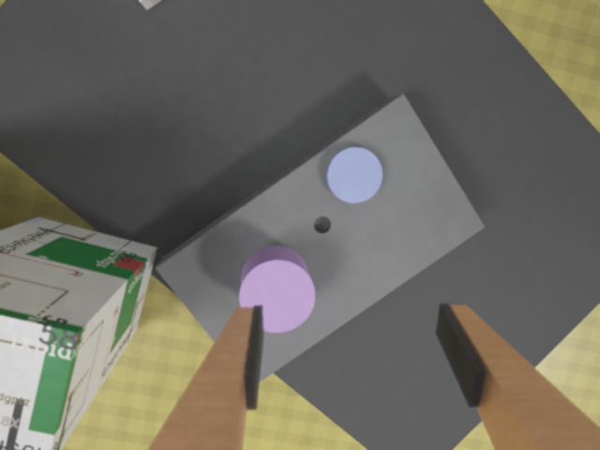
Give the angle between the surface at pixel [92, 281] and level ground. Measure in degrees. 90°
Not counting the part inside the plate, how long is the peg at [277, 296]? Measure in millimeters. 32 mm
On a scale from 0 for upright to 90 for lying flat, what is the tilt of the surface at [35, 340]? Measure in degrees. 90°
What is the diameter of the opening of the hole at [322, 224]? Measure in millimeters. 10 mm
